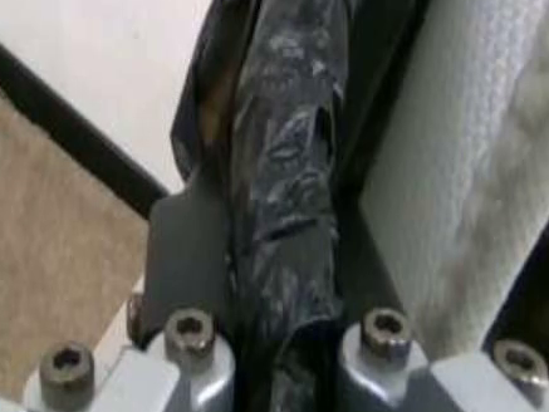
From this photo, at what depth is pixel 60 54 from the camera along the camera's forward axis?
751mm

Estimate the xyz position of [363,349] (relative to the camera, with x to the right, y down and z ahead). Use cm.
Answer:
(1.4, 1.8, 10.5)

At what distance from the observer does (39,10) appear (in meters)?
0.721

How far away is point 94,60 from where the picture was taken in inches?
29.66

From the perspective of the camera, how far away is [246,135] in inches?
4.93

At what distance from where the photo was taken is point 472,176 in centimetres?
15.2

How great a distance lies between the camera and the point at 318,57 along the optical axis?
13.1cm

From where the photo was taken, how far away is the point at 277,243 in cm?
11.4

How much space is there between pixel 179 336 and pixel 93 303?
0.663 meters

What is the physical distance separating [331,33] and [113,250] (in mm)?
700

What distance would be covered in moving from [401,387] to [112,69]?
712 mm

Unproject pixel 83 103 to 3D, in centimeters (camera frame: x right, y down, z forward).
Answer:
(-25.4, -10.2, 78.9)

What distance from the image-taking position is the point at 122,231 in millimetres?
822

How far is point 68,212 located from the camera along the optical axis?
766mm

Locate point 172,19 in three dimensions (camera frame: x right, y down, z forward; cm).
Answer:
(-12.1, -16.6, 71.5)

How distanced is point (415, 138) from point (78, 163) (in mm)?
723
